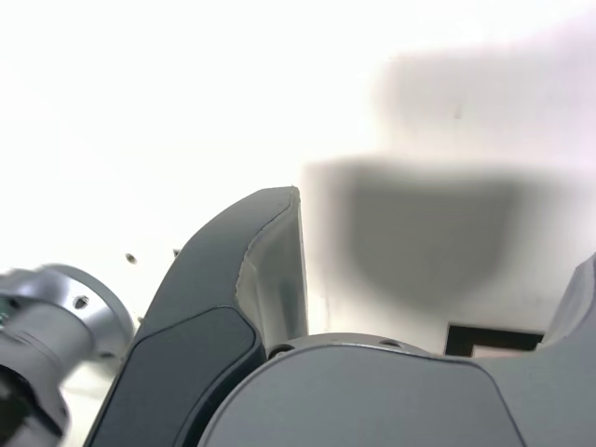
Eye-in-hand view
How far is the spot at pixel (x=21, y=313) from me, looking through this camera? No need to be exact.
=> 286 mm
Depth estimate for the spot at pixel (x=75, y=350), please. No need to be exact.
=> 288 mm
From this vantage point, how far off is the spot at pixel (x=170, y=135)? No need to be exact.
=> 220 mm
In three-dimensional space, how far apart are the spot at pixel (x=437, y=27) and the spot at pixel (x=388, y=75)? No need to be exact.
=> 28 mm
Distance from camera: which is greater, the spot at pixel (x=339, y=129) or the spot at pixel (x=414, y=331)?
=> The spot at pixel (x=414, y=331)
